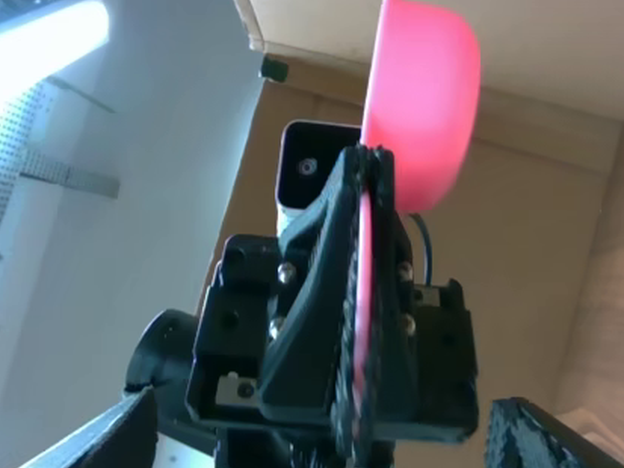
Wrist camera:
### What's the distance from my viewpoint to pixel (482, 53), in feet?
2.8

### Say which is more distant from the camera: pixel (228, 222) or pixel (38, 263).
pixel (38, 263)

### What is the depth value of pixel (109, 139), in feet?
7.6

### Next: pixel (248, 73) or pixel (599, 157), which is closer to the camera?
pixel (599, 157)

